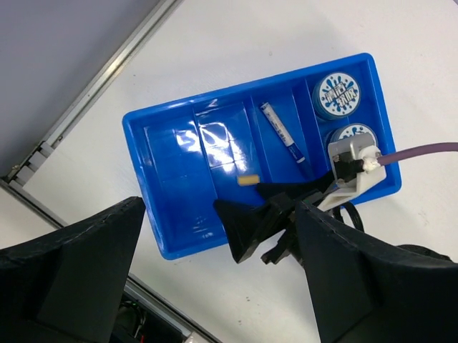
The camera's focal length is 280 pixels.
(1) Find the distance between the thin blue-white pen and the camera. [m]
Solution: 0.449 metres
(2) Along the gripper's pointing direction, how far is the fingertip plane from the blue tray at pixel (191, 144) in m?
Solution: 0.232 metres
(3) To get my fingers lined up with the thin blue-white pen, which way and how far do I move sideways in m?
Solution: Right: 0.125 metres
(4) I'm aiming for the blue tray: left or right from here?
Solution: Left
